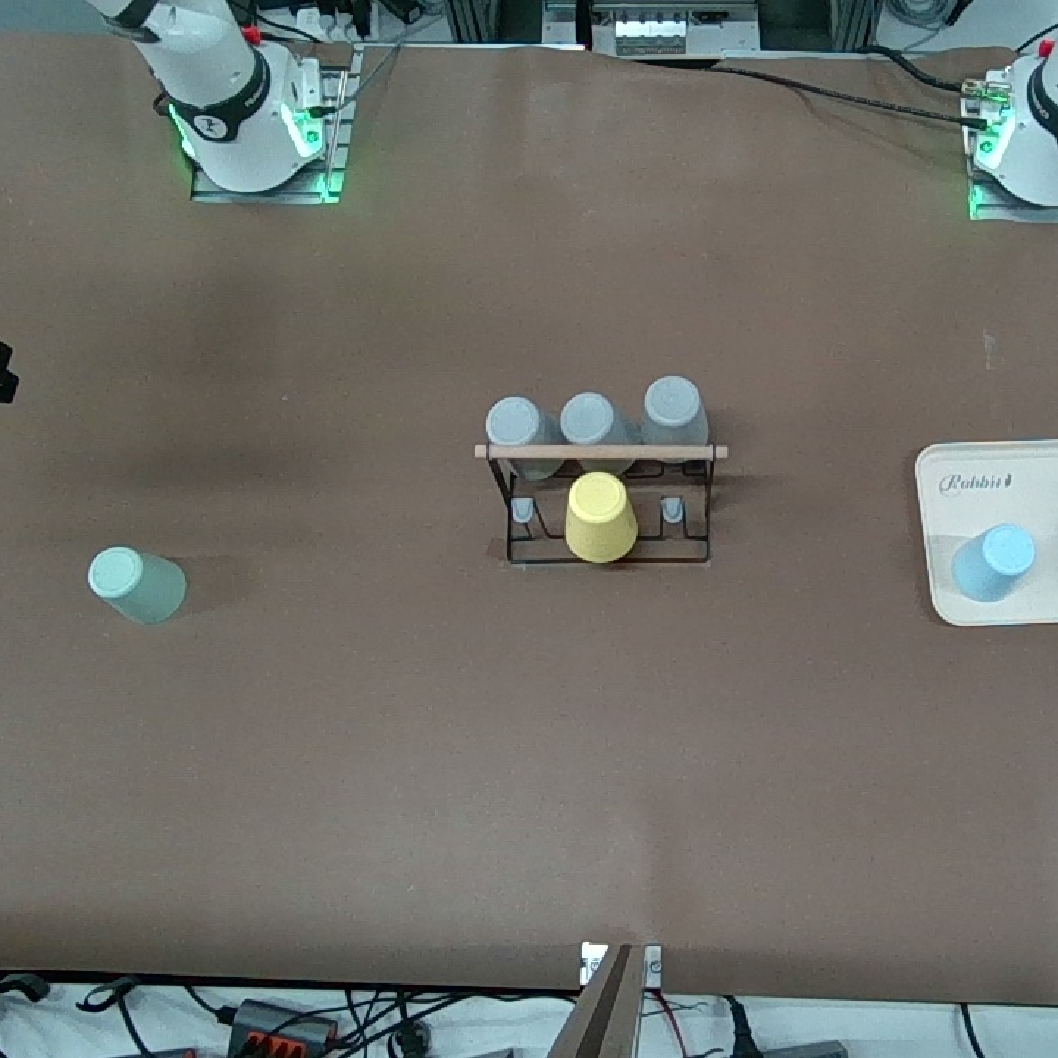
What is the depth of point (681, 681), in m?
1.064
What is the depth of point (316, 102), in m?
1.291
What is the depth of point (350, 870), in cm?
99.5
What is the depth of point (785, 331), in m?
1.205
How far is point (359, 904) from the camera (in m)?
0.987
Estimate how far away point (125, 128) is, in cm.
130.3
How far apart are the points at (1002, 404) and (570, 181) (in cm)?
62.3
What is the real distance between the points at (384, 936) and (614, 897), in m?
0.237
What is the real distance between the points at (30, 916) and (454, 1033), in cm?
45.4
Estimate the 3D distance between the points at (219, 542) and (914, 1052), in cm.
92.7
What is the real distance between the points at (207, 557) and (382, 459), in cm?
22.8
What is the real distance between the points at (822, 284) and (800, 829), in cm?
67.1
